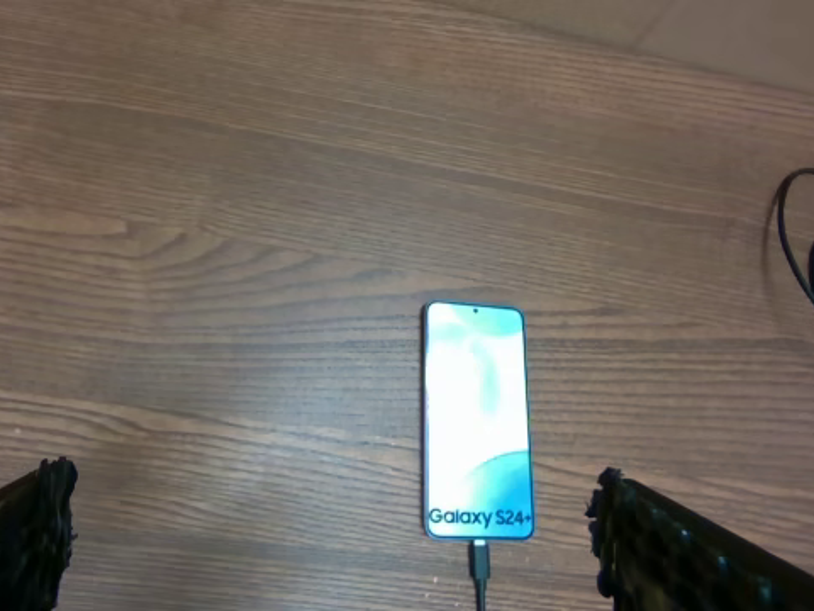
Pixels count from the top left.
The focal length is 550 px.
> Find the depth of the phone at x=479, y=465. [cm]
Roughly 37 cm
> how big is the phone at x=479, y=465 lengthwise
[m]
Roughly 0.16 m
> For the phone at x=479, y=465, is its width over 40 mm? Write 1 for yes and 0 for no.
1
